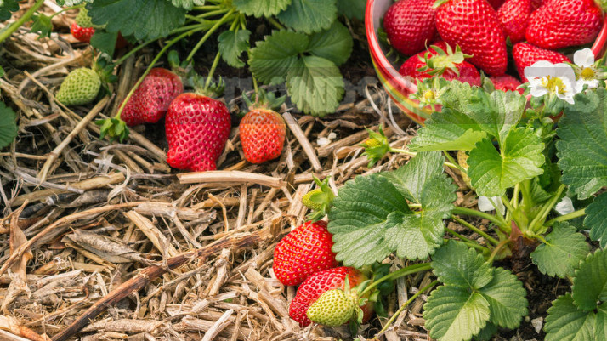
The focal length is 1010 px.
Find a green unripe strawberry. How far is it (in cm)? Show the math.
Pixel: (333, 308)
Edges: (307, 315), (357, 302)
Apparent span = sqrt((357 - 307)^2 + (315 - 302)^2) = 52 px
Physical span ≈ 2.6 cm
Depth = focal length * physical span / apparent span = 1010 * 2.6 / 52 = 50.5 cm
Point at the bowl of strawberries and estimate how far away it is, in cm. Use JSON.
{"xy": [483, 7], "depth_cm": 57.8}
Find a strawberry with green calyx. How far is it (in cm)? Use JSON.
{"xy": [571, 18], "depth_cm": 57.0}
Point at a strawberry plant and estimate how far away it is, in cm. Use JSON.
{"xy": [526, 203], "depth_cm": 53.1}
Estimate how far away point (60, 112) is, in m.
0.619
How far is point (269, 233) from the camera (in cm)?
57.5
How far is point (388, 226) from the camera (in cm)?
52.6
